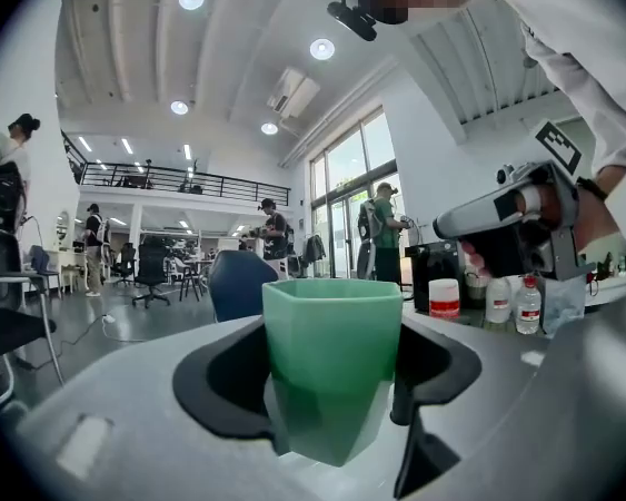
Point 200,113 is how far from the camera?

Close to 4.302 metres.

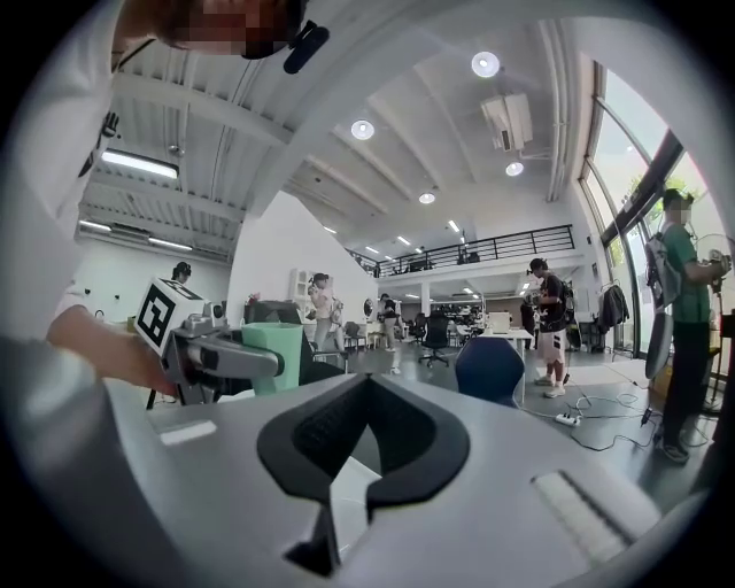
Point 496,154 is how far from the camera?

Close to 3.829 metres.

